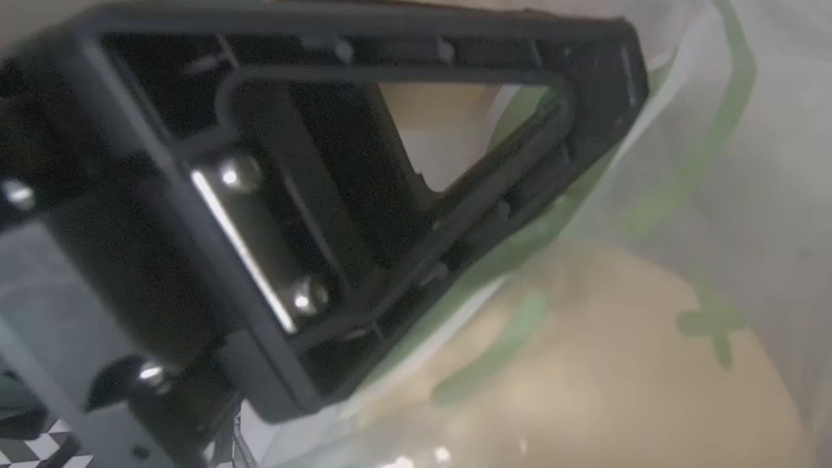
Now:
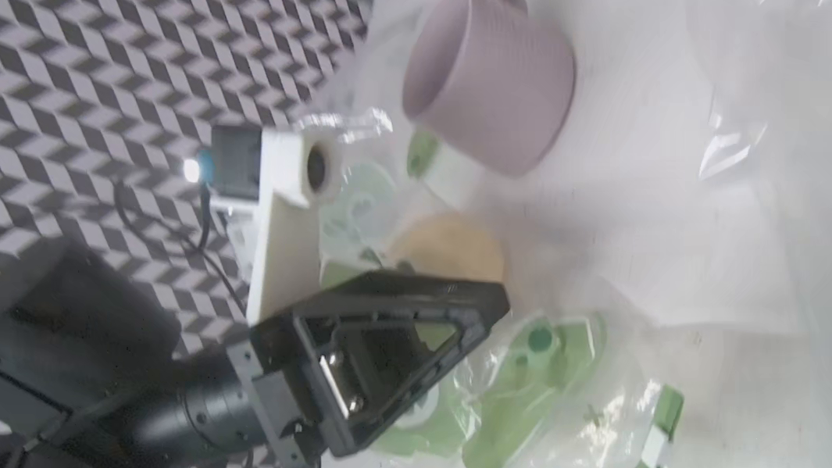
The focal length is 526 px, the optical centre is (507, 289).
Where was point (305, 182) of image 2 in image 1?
moved
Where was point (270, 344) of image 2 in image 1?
moved
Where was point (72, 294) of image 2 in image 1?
moved
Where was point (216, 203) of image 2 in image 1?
moved
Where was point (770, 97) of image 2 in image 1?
out of view
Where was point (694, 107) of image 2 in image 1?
out of view
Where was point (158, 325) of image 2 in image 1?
moved
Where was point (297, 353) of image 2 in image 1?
moved
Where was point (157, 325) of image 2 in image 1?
moved
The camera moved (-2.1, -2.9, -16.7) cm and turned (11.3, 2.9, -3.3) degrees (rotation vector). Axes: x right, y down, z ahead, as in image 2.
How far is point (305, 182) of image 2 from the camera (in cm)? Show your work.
Same point in image 1: it moved, so can't triangulate
Depth ~ 24.0 cm
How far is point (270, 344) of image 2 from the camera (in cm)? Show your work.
Same point in image 1: it moved, so can't triangulate
Depth ~ 22.8 cm
